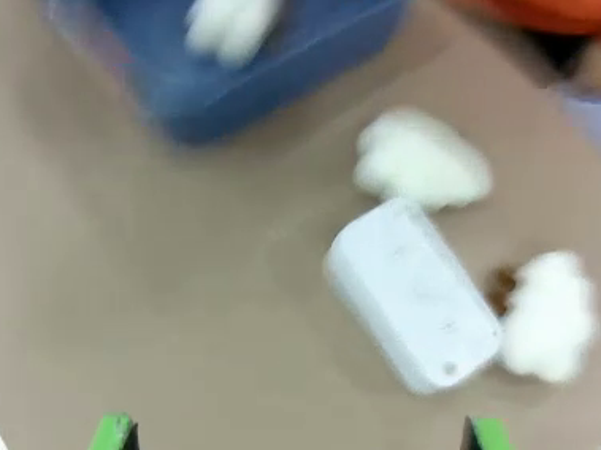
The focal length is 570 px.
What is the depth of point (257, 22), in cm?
45.1
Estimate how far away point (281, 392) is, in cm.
41.1
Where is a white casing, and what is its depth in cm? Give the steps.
Pixel: (395, 273)
Edges: (358, 219), (468, 378)
Apparent span = sqrt((468 - 358)^2 + (378 - 219)^2) = 193 px
Real span ≈ 13.6 cm
Distance from the camera = focal length * real span / apparent span = 570 * 13.6 / 193 = 40.2 cm
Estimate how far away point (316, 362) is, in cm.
41.9
